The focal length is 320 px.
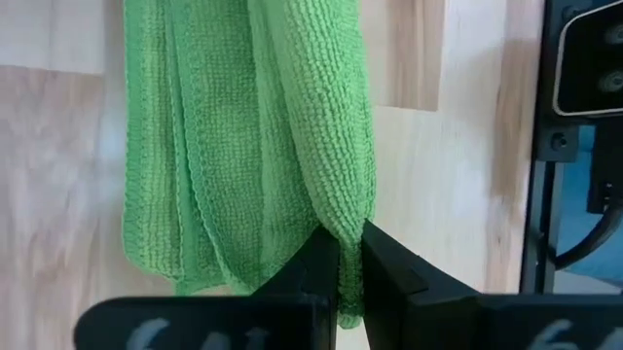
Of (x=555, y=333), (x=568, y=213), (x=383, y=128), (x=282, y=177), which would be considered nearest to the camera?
(x=555, y=333)

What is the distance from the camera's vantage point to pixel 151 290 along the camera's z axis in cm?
11.6

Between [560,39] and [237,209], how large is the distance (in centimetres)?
16.0

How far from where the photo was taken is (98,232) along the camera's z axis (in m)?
0.111

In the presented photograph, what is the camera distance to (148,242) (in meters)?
0.102

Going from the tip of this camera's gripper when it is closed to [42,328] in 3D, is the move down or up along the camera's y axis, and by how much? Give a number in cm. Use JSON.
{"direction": "down", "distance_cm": 3.3}

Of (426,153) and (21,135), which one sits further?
(426,153)

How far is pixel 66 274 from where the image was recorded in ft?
0.359

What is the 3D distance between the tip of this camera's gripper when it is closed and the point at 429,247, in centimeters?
5.7

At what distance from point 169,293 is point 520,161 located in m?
0.168

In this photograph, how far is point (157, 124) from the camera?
0.336 ft

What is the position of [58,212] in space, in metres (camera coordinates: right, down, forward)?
(-0.088, 0.012, 0.107)

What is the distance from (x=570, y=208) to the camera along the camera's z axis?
0.158 m

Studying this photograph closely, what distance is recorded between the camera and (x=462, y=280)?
151 mm

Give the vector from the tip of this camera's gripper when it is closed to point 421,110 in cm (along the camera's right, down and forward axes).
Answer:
(3.7, -4.9, 2.8)

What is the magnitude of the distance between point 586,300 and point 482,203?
126 millimetres

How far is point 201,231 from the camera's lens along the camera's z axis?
10.7 centimetres

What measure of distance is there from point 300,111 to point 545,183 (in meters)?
0.140

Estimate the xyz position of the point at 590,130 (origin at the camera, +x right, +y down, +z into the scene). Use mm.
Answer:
(129, -22, 146)

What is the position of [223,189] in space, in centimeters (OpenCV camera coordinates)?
(-3.0, 0.3, 10.5)

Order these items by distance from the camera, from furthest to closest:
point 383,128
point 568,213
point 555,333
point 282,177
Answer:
point 568,213, point 383,128, point 282,177, point 555,333

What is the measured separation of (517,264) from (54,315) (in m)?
0.201

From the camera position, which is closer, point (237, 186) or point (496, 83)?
point (237, 186)

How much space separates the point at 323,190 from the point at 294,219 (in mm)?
16

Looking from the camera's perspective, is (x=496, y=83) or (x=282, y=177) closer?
(x=282, y=177)

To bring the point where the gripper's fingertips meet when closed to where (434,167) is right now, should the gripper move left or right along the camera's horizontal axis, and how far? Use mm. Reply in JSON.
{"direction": "right", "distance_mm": 44}

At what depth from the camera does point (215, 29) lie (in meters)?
0.102
